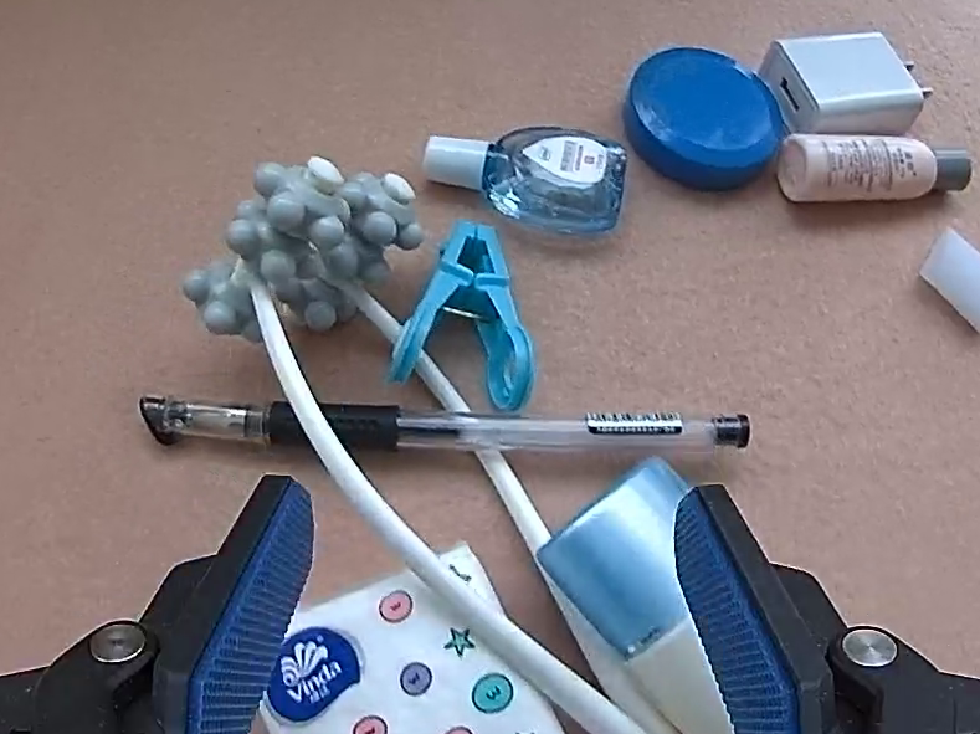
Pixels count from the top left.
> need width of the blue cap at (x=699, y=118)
48mm
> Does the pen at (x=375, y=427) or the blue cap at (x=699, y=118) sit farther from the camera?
the blue cap
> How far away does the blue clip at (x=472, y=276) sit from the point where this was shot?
180mm
